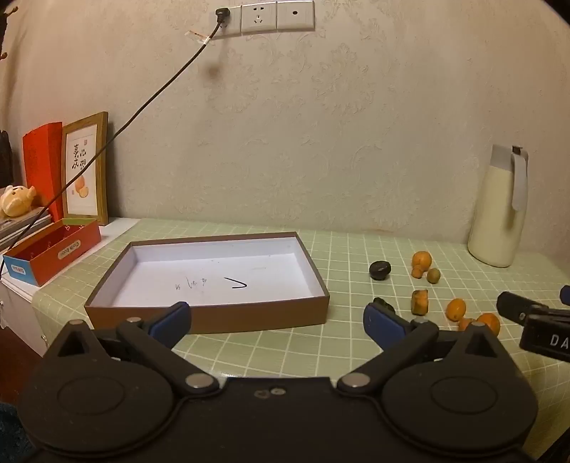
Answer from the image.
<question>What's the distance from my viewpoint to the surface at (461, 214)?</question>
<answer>Depth: 55.1 centimeters.</answer>
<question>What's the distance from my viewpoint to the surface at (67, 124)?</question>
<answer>Depth: 65.5 centimeters.</answer>
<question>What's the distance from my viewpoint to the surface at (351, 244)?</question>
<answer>Depth: 55.2 centimeters.</answer>
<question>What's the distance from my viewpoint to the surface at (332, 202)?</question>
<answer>Depth: 61.6 centimeters.</answer>
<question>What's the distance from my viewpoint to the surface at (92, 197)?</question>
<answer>Depth: 65.9 centimeters.</answer>
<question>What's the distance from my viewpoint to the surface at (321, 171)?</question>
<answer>Depth: 59.3 centimeters.</answer>
